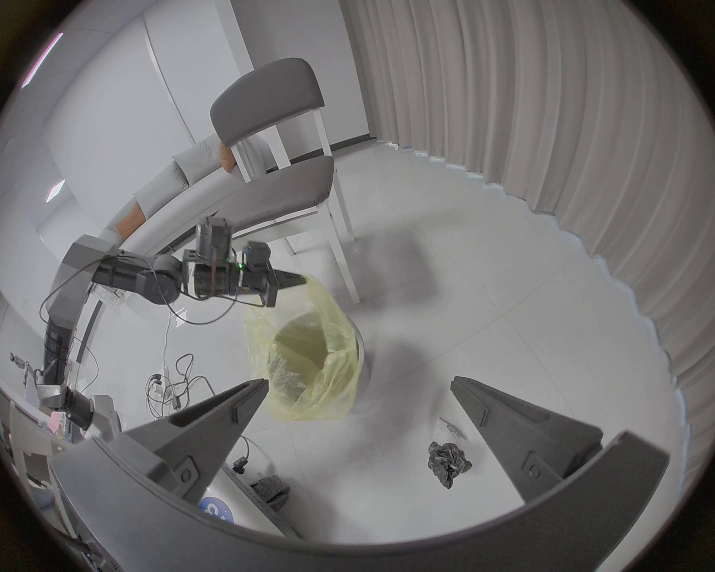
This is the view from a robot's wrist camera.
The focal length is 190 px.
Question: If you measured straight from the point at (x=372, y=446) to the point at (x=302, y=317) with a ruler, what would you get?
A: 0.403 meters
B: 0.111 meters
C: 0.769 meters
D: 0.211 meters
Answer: A

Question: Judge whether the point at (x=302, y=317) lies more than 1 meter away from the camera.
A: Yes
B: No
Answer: B

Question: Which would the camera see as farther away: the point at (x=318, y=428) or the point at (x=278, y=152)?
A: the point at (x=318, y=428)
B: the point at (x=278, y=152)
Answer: B

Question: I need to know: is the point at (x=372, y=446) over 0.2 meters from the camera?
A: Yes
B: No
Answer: A

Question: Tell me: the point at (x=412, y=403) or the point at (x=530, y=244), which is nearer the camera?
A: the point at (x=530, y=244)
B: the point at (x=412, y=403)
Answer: B

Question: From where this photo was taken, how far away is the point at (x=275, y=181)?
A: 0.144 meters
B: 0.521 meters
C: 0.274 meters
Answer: B

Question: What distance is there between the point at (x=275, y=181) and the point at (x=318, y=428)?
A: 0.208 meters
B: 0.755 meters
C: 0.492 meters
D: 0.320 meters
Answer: B

